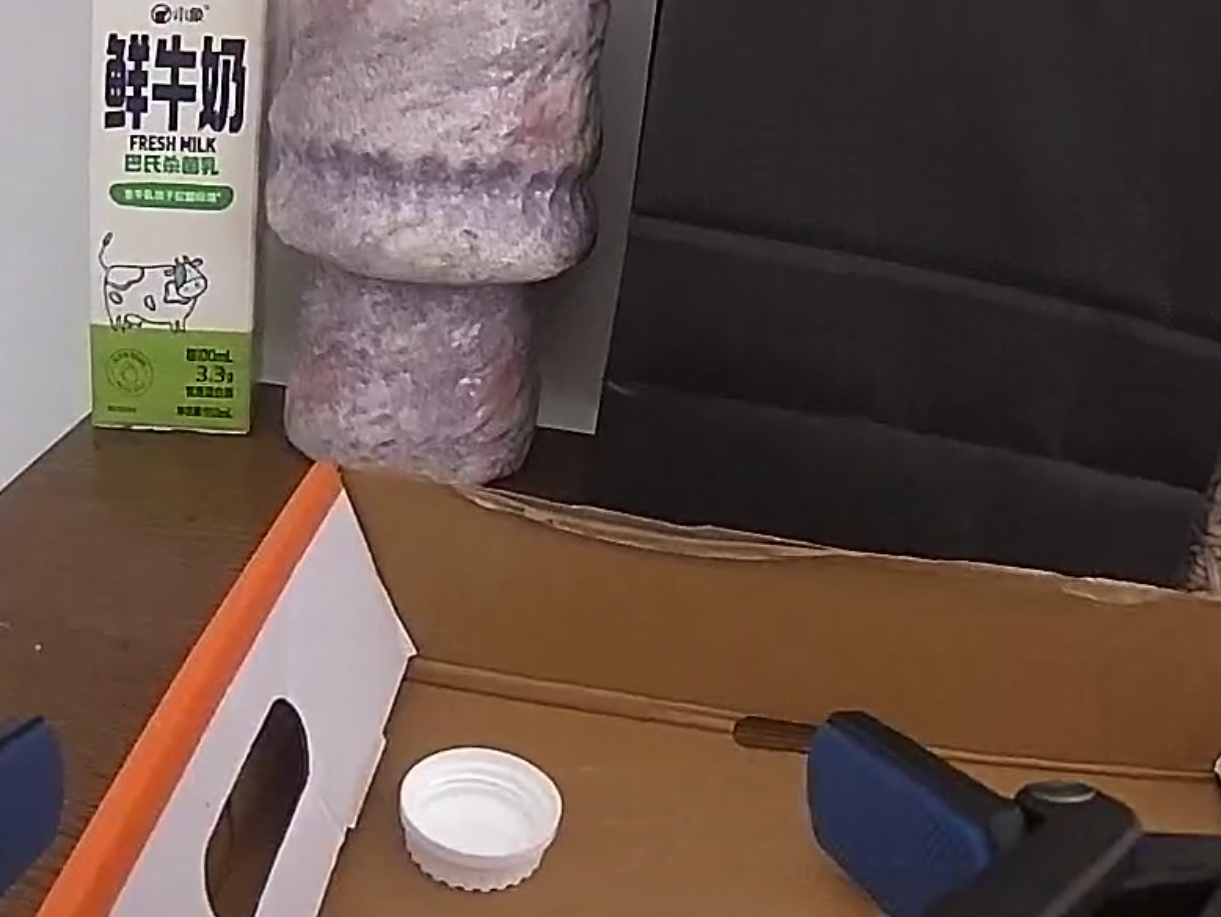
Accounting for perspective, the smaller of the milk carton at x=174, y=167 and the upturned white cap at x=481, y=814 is the upturned white cap.
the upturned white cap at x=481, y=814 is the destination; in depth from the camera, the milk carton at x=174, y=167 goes closer
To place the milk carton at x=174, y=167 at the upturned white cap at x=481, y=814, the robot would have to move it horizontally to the right in the image.
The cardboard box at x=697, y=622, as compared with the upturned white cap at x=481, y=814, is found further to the right in the image.
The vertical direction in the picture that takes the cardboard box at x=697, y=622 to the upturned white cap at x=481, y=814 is down.
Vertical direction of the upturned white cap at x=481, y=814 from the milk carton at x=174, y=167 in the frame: down
